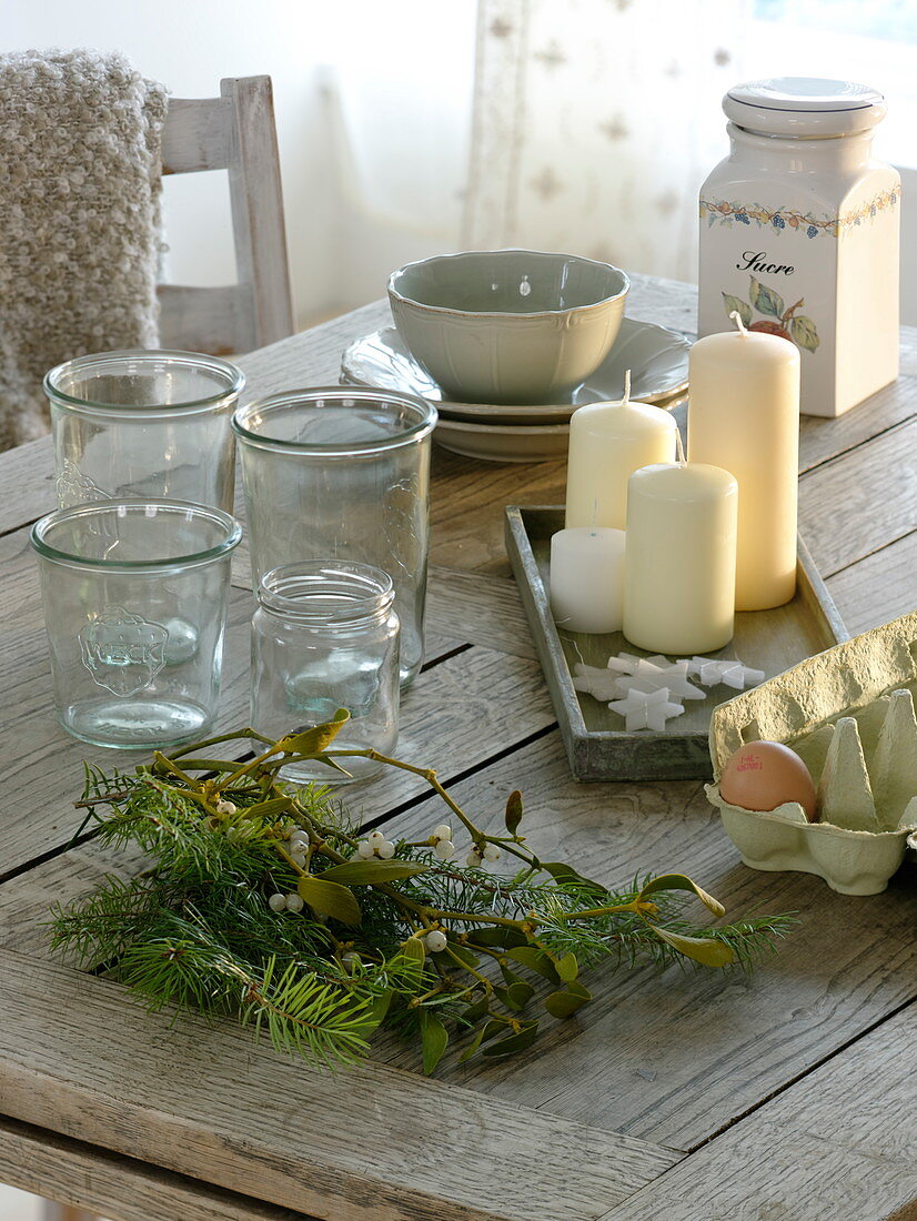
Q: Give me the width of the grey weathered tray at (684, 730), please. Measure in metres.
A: approx. 0.168 m
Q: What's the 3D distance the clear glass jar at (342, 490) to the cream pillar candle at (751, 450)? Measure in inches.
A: approx. 9.5 in
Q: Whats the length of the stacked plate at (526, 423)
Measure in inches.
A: approx. 9.0 in
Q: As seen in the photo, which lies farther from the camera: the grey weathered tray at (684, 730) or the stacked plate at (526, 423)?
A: the stacked plate
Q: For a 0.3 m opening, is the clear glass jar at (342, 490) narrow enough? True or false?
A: true
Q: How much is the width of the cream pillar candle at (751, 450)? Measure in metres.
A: approx. 0.061 m
